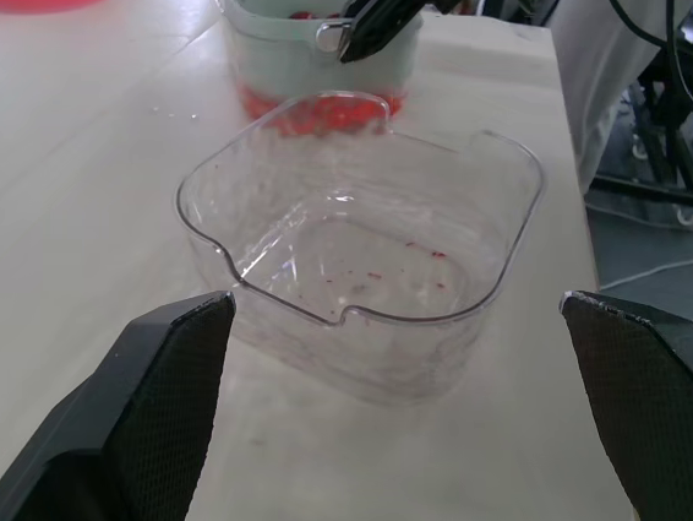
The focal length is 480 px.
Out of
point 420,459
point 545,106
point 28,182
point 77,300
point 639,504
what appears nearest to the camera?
point 639,504

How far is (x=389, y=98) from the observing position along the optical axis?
39.7cm

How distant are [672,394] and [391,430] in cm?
15.8

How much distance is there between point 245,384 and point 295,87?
21.8 cm

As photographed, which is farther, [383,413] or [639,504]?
[383,413]

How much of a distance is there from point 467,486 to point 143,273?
19.9cm

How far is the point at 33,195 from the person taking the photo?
31.9 cm

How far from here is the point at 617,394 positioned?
0.264 ft

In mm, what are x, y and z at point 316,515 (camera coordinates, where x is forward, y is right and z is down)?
(184, -12, 99)

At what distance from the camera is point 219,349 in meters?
0.087

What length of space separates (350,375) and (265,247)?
0.101 meters

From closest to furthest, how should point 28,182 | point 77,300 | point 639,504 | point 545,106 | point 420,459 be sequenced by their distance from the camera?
point 639,504, point 420,459, point 77,300, point 28,182, point 545,106

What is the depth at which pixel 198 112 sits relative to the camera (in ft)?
1.334

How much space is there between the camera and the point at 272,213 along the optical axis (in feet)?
1.013

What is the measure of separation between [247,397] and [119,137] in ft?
0.837

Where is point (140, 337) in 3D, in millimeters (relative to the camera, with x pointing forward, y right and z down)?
(73, -31, 12)

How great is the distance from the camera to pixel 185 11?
0.576m

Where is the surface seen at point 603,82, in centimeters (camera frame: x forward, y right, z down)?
(105.1, 56.5, -39.1)

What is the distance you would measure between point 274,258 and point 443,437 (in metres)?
0.138

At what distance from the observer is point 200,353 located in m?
0.080

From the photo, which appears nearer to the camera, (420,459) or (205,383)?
(205,383)

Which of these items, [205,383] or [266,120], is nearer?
[205,383]

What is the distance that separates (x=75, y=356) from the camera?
0.230 m
